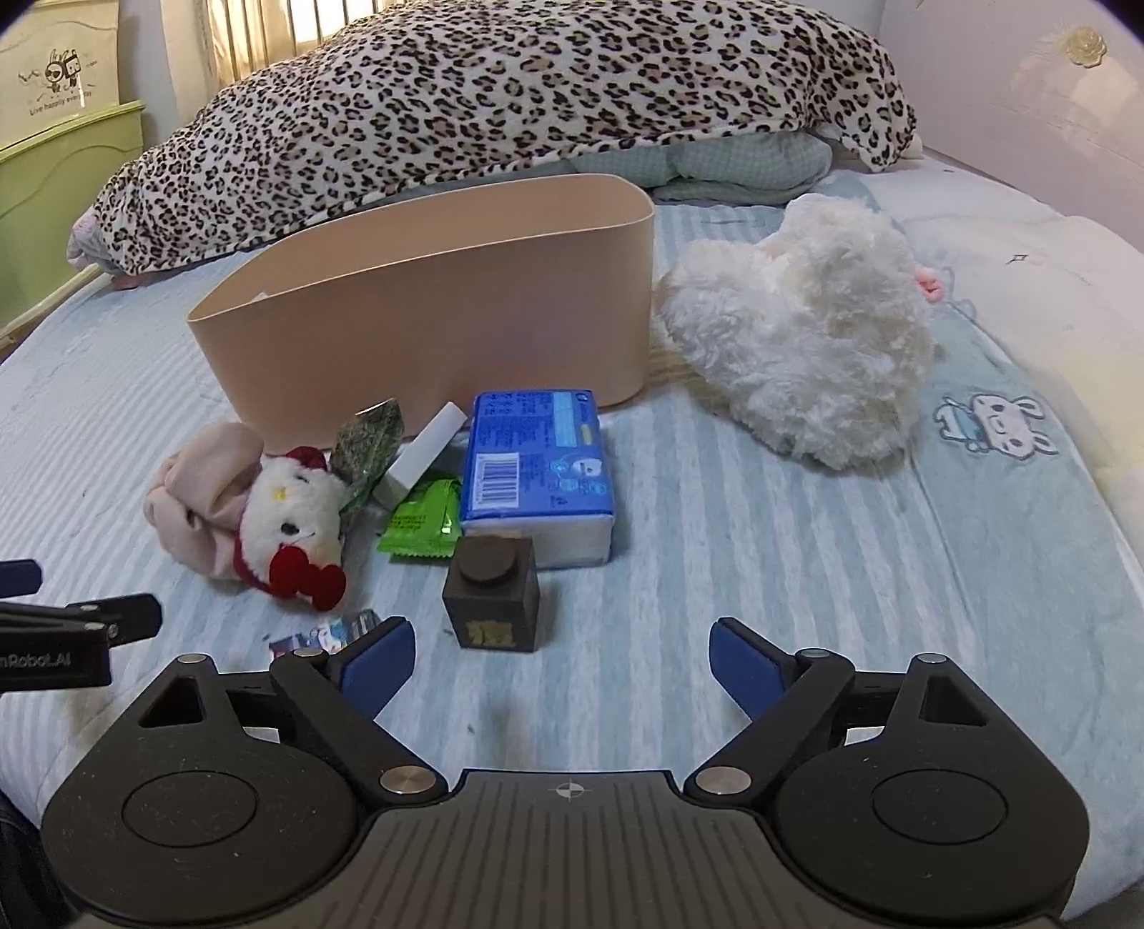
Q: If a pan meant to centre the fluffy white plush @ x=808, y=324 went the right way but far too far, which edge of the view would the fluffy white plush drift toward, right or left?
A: Left.
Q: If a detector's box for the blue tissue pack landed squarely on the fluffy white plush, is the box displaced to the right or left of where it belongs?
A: Right.
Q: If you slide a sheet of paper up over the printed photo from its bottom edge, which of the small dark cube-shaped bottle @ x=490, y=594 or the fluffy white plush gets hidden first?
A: The small dark cube-shaped bottle.
